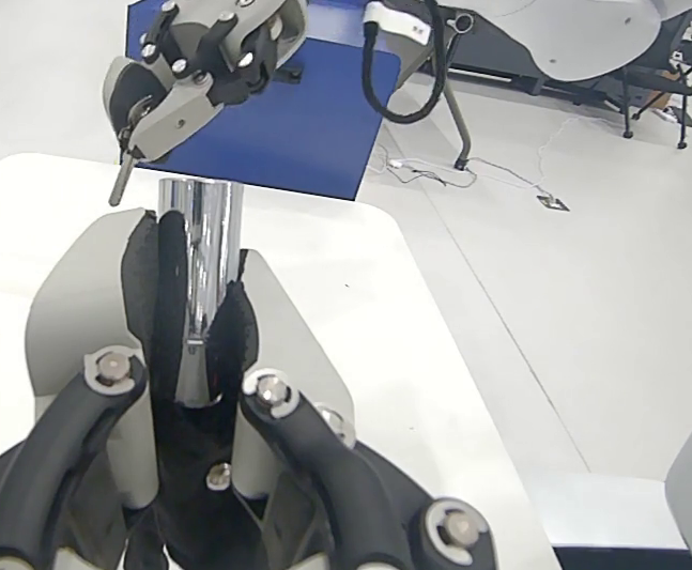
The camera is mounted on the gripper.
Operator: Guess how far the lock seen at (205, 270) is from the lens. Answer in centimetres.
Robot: 10.8 cm.
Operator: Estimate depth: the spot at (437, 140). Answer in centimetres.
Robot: 319.8 cm.
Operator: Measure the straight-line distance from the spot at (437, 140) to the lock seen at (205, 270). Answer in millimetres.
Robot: 3249 mm.
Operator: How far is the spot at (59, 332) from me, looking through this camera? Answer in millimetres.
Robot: 88 mm.
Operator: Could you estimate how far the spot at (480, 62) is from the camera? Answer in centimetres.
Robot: 436.9 cm.
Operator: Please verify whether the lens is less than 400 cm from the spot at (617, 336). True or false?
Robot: True.
